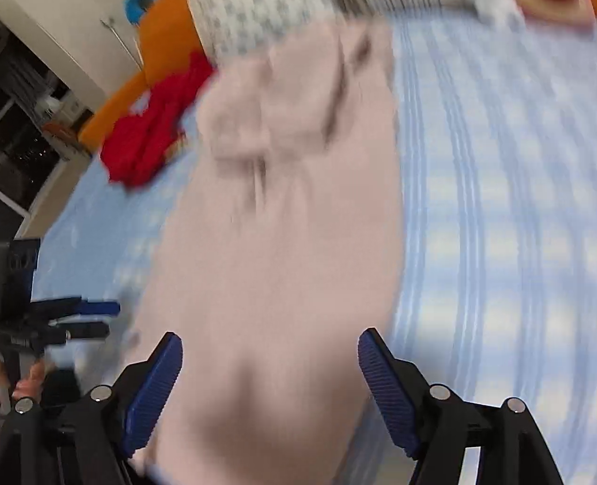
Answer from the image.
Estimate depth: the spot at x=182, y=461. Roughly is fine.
about 8 inches
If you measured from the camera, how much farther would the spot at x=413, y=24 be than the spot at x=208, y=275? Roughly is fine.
about 6 inches
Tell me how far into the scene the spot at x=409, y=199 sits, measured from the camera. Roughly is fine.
about 10 inches
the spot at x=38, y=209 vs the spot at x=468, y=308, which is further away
the spot at x=38, y=209
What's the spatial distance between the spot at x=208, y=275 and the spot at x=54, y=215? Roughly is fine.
about 108 inches
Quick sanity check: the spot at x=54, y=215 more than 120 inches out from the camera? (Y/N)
N
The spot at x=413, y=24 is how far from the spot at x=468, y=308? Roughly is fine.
about 24 inches
